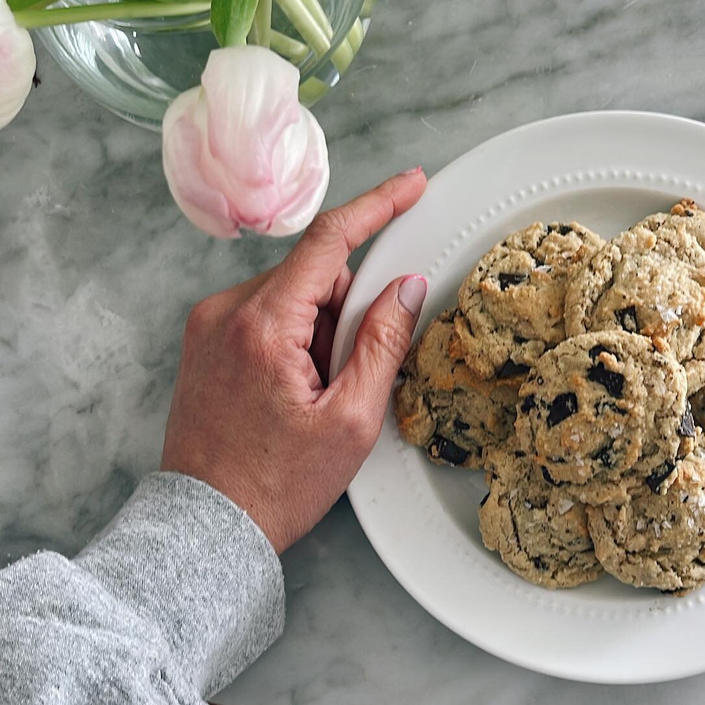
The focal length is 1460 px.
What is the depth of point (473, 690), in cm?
68.3
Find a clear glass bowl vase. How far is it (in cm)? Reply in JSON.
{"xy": [188, 40], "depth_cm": 61.9}
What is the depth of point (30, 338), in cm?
71.5
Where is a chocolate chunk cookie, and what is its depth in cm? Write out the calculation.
Position in the image: (602, 411)
Edges: (530, 455), (680, 367)
Span in the image = √((680 − 530)² + (455 − 367)²) = 174 px
Actual span ≈ 7.2 cm
Depth = focal length × actual span ÷ span in the image = 1460 × 7.2 ÷ 174 = 60.4 cm
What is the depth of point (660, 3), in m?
0.709
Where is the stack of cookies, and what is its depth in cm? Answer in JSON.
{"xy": [620, 399], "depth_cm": 59.6}
